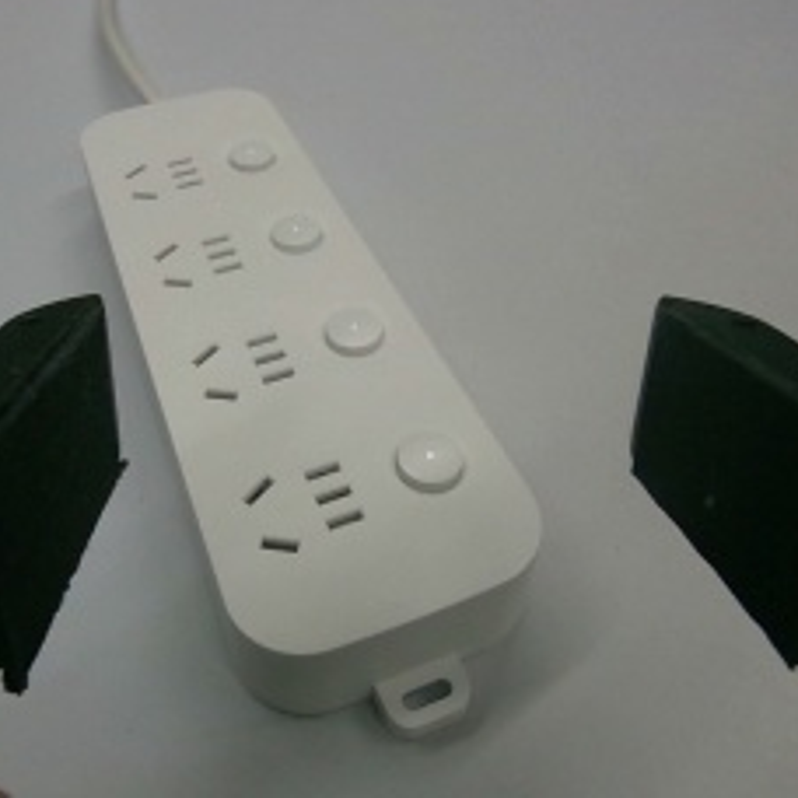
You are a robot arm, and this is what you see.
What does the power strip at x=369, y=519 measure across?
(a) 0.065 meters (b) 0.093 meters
(a) 0.065 meters

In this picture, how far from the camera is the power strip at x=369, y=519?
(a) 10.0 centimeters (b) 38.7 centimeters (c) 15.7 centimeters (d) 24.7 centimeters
(c) 15.7 centimeters

